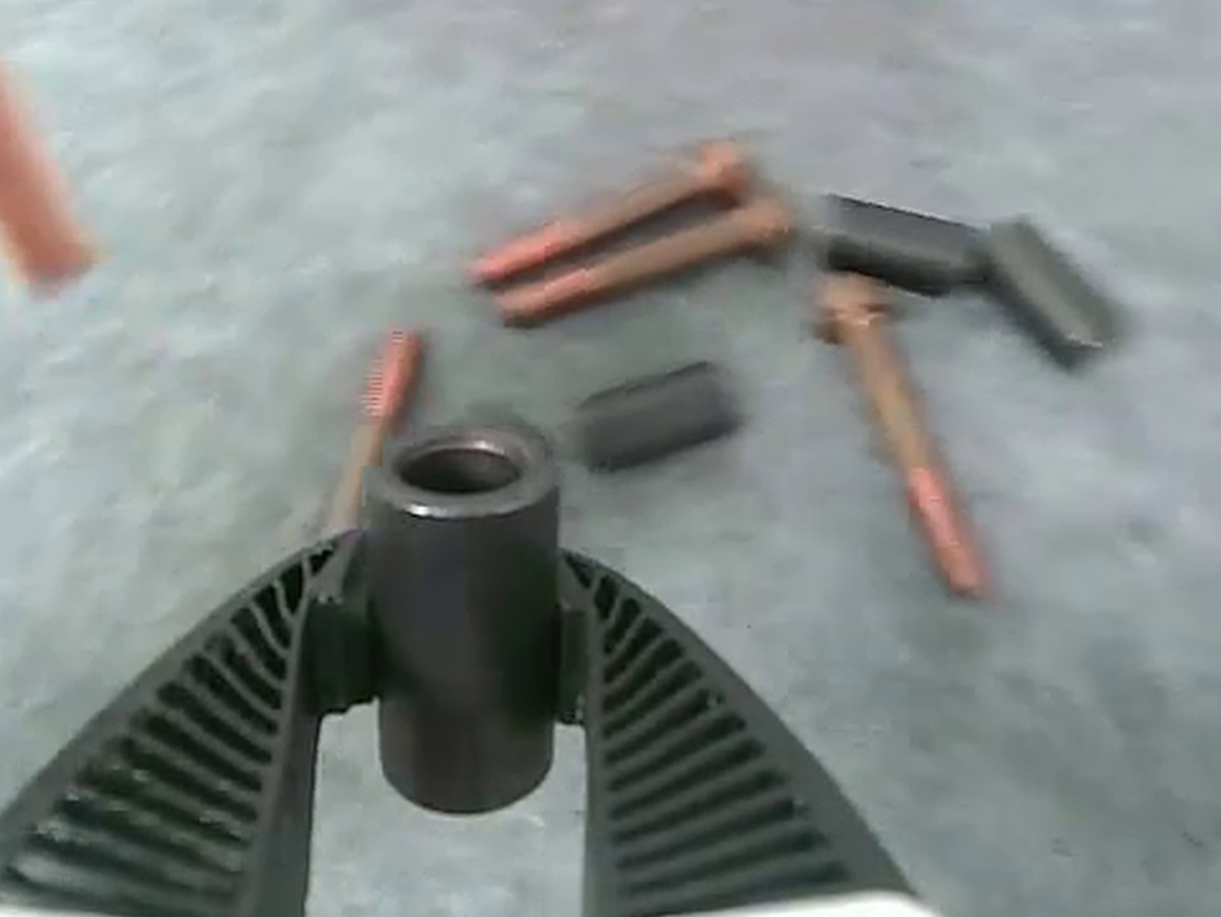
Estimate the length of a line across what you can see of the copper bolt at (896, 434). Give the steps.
Actual span ≈ 7.6 cm
Edge pixels: (838, 275), (955, 594)
Apparent span = √((955 − 838)² + (594 − 275)²) = 340 px
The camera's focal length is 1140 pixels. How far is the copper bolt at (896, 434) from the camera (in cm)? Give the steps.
Distance from the camera = focal length × actual span ÷ apparent span = 1140 × 7.6 ÷ 340 = 25.5 cm
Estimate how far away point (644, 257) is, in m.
0.283
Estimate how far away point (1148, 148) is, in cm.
28.9
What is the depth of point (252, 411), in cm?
29.1
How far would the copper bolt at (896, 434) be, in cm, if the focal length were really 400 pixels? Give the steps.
Distance from the camera = focal length × actual span ÷ apparent span = 400 × 7.6 ÷ 340 = 8.9 cm
